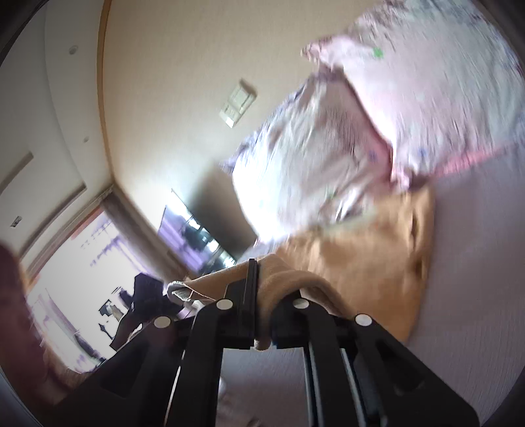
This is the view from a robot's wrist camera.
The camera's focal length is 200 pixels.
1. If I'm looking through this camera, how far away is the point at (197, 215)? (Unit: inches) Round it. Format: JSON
{"result_in": 47}
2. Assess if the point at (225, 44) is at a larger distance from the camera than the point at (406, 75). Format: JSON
{"result": true}
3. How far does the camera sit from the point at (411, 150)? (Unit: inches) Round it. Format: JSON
{"result_in": 11}
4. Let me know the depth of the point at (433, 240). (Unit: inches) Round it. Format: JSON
{"result_in": 9}
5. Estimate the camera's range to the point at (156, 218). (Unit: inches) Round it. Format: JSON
{"result_in": 79}
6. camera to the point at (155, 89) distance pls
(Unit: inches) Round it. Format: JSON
{"result_in": 32}
